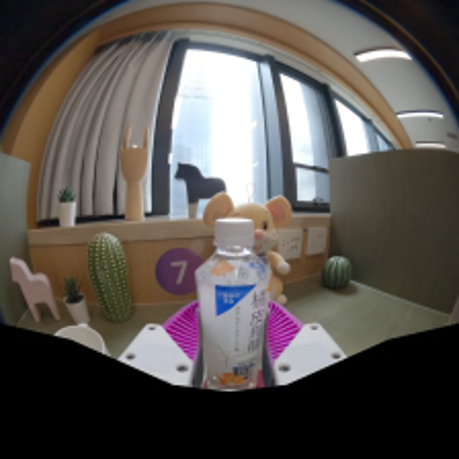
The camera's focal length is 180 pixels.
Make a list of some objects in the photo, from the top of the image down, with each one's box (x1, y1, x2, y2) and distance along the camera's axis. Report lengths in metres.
1. wooden hand model: [121, 127, 150, 221], 0.413 m
2. black horse figurine: [174, 162, 225, 217], 0.466 m
3. plush mouse toy: [203, 193, 291, 305], 0.368 m
4. tall green cactus: [88, 232, 133, 322], 0.268 m

